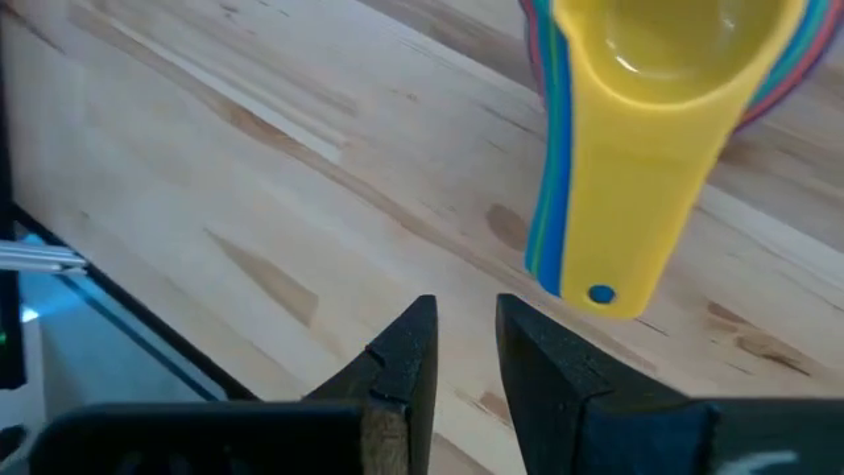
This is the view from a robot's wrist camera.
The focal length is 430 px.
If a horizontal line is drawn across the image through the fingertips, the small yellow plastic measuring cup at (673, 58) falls above it.
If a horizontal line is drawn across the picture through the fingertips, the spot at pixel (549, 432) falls below it.
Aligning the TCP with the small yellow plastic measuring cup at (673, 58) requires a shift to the right.
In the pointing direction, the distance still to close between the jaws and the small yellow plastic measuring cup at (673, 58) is 0.042 m.
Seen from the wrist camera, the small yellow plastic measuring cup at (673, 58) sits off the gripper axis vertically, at 0.061 m up.
